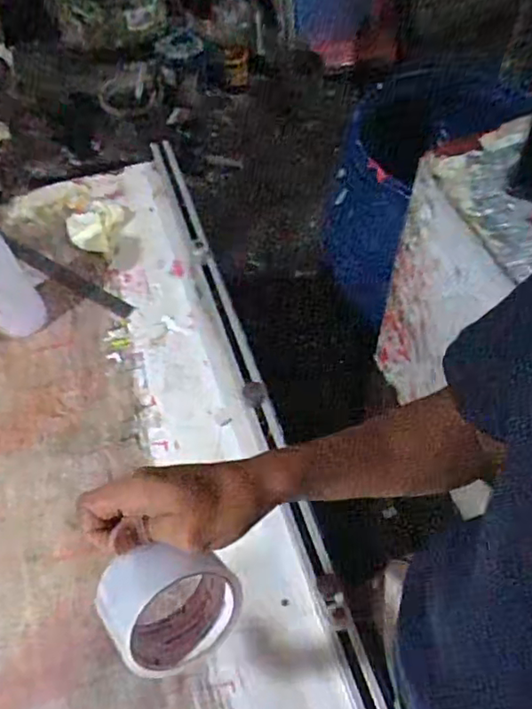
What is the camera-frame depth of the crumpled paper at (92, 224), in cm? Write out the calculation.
Edge pixels: (65, 220), (126, 220)
Actual span across the view ≈ 11.0 cm
Span in the image = 126 − 65 = 61 px
Focal length ≈ 590 px
Depth = focal length × actual span ÷ span in the image = 590 × 11.0 ÷ 61 = 106.4 cm
